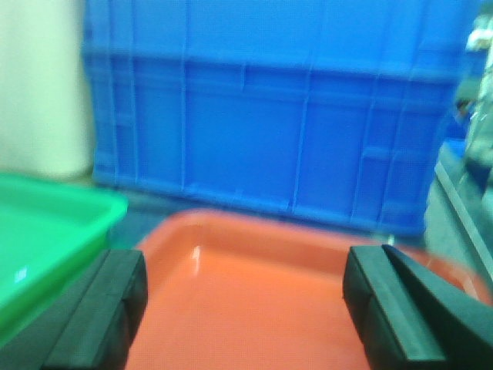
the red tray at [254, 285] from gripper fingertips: 20.0 centimetres
